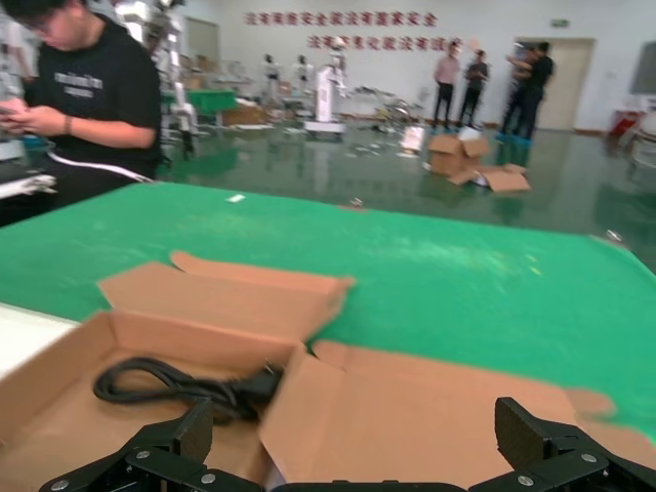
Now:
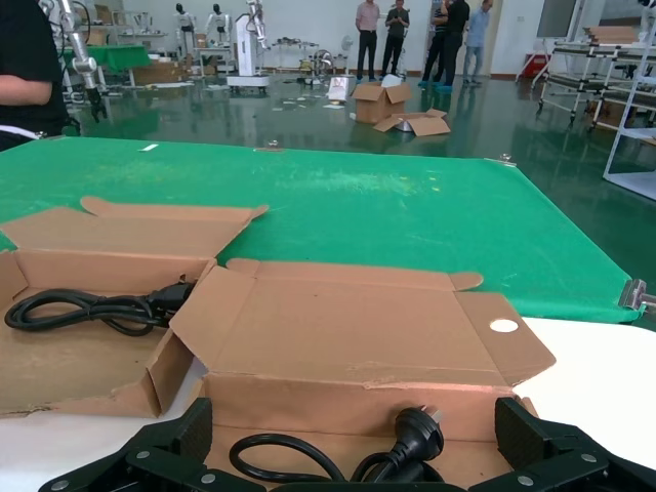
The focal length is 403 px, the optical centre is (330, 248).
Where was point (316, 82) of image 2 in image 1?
[390, 130]
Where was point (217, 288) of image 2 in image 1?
[308, 386]
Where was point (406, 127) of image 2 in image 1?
[482, 181]
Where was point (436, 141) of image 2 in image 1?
[512, 197]
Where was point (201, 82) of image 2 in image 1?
[280, 125]
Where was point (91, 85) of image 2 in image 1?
[185, 127]
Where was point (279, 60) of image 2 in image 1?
[355, 108]
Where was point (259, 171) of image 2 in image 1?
[343, 234]
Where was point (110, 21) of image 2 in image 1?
[207, 68]
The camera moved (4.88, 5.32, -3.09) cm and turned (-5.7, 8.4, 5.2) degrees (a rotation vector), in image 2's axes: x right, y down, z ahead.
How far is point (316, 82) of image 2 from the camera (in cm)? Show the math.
In image 1: (390, 130)
Lens distortion: small
Corrected for the turn = (390, 130) rotated by (5.7, -8.4, -5.2) degrees = (319, 84)
Shift in x = 319 − 316 = 3 px, too small to triangulate
Estimated depth ≈ 620.7 cm
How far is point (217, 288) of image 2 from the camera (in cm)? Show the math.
In image 1: (308, 386)
Lens distortion: small
Corrected for the turn = (308, 386) rotated by (5.7, -8.4, -5.2) degrees = (260, 348)
Shift in y = 348 − 288 = 60 px
Pixels from centre = 348 − 248 = 100 px
Depth = (focal length × move down − pixels from centre × move ahead) / shift = (403 × 5.32 − 100 × (-3.09)) / 60 = (2143.96 − (-309)) / 60 = 2452.96 / 60 = 40.9 cm
